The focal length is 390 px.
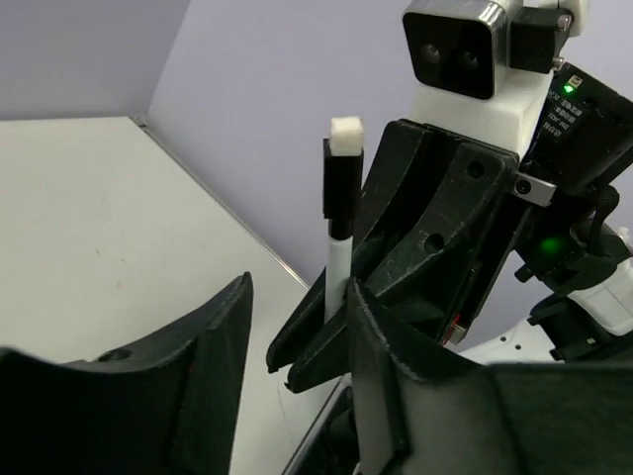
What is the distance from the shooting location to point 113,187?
2.231 feet

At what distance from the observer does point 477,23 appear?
14.3 centimetres

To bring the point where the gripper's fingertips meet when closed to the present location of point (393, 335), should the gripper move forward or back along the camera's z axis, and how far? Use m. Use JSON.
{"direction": "back", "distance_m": 0.059}

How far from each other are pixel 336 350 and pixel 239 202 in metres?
0.75

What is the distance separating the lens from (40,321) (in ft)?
1.50

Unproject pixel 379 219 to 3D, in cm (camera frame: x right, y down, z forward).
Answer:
(2.8, -0.9, 17.2)

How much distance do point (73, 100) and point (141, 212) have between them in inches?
10.63

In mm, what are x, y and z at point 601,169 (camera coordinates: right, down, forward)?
(156, -38, 208)

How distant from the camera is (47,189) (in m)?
0.60

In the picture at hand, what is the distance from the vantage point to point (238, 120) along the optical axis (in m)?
0.81

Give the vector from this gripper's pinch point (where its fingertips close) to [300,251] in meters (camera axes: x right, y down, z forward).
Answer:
(-0.027, 0.008, 0.698)

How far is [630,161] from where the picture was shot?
0.23 m

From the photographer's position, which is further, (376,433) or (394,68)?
(394,68)

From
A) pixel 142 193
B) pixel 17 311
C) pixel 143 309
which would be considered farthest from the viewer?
pixel 142 193

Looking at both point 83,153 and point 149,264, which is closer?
point 149,264

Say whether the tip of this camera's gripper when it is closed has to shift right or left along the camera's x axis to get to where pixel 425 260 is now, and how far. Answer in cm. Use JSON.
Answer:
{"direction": "right", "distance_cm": 5.0}

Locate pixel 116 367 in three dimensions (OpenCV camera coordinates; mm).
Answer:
(-34, 22, 66)

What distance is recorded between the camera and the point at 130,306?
538 millimetres

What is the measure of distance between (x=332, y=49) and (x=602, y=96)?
0.57m

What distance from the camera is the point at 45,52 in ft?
2.04

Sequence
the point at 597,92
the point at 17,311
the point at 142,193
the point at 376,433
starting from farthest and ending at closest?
the point at 142,193, the point at 17,311, the point at 597,92, the point at 376,433

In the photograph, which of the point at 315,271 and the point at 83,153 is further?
the point at 315,271

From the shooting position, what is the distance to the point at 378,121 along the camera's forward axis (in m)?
0.69

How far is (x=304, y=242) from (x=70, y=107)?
52.4 centimetres

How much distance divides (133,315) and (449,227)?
49.8cm

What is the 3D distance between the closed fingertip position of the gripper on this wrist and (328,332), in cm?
2.2

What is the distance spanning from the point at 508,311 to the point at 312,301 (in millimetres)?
646
